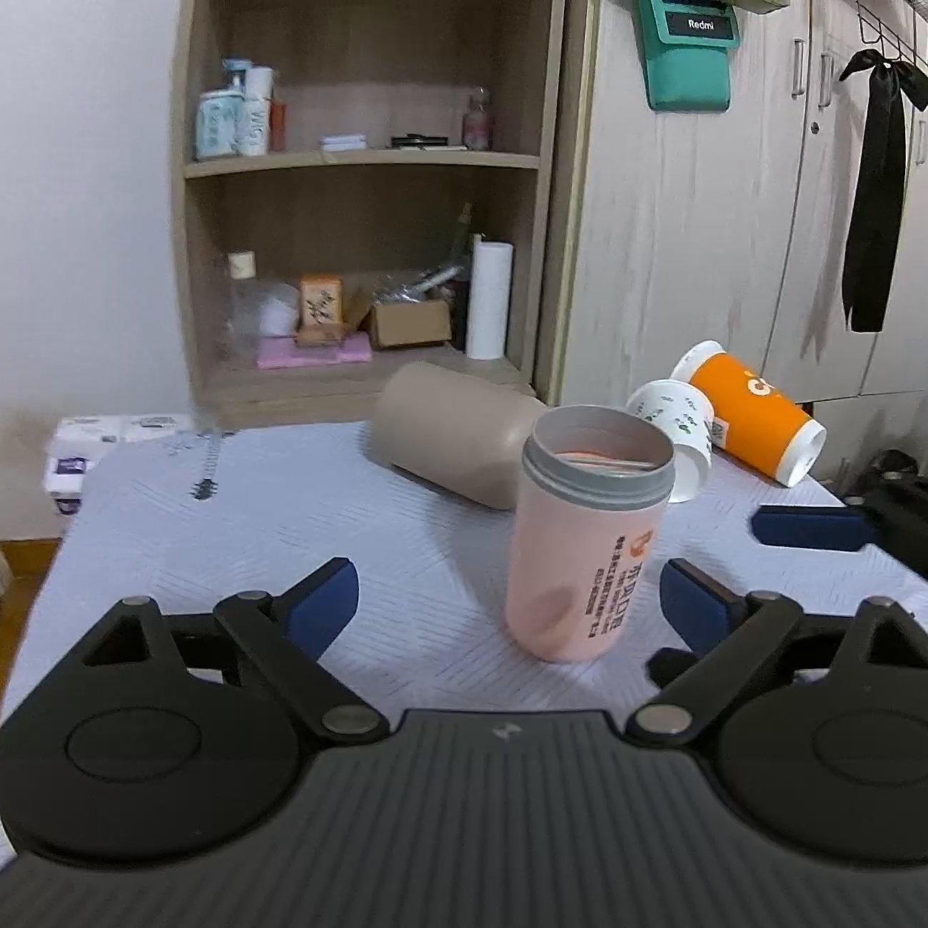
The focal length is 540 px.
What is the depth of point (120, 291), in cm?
80.9
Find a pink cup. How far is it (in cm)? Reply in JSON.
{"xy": [587, 532], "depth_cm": 19.3}
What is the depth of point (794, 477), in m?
0.399
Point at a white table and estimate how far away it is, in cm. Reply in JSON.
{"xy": [226, 529], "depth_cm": 30.3}
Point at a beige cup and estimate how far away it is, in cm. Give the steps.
Position in the image: (455, 432)
Edge pixels: (434, 484), (472, 374)
Apparent size = √((472 − 434)² + (484 − 374)²) = 116 px
Physical size ≈ 7.7 cm
Depth = focal length × physical size / apparent size = 540 × 7.7 / 116 = 35.8 cm
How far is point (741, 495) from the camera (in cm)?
38.9
